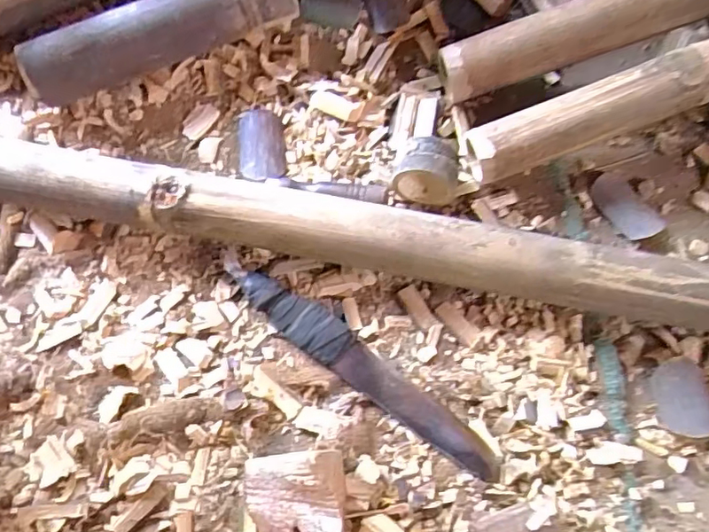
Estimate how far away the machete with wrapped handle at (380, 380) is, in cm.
46.3
